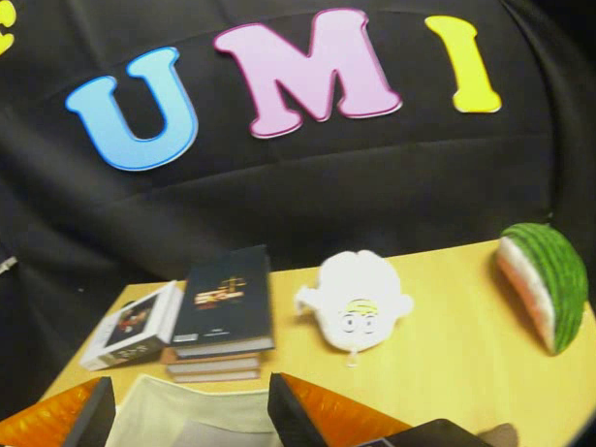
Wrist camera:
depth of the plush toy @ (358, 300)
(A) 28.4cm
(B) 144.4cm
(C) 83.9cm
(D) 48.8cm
(D) 48.8cm
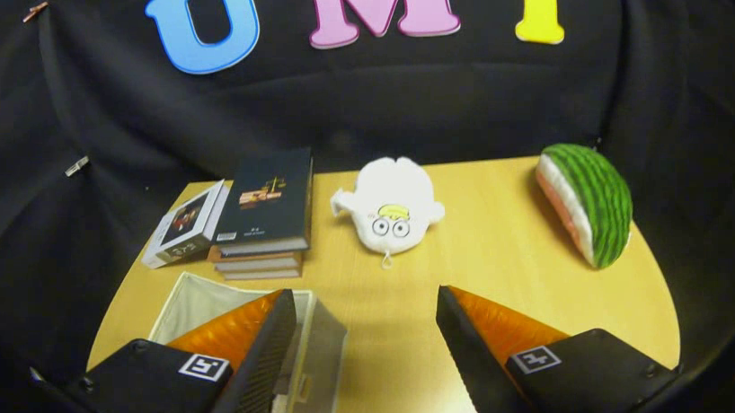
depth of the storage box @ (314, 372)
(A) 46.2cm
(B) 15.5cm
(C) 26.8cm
(C) 26.8cm
